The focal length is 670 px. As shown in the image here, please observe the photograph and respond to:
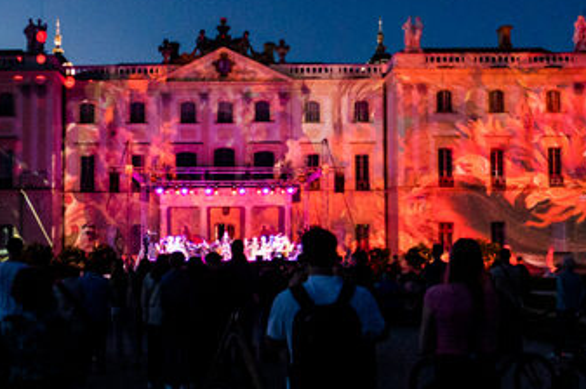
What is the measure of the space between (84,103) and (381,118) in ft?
56.3

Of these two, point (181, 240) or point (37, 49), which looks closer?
point (181, 240)

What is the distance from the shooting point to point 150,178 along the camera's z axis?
3504 centimetres

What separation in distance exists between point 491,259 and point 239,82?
56.8 ft

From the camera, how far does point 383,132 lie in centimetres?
3977

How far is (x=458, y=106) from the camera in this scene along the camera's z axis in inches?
1538

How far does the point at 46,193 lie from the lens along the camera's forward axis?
119ft

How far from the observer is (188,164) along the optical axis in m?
38.2

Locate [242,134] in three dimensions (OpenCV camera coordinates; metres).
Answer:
(-2.94, -3.42, 38.55)

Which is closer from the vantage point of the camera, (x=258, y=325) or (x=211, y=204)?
(x=258, y=325)

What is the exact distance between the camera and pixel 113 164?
37501 mm

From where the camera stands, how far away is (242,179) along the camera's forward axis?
36.3 metres

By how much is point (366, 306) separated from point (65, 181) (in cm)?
3611

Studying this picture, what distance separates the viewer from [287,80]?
38.9 m

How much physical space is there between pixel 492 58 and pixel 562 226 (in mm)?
10190

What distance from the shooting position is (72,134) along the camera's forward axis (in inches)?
1475

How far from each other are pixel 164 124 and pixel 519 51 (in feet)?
68.4

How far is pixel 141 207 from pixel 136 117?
544cm

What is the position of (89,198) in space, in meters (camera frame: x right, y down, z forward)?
(-11.55, 0.22, 37.06)

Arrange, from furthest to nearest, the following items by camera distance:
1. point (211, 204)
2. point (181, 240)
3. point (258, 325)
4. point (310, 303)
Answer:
point (211, 204)
point (181, 240)
point (258, 325)
point (310, 303)

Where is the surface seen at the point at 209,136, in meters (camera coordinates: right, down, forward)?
(-4.82, -3.33, 38.35)

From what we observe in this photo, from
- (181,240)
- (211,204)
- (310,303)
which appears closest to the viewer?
(310,303)
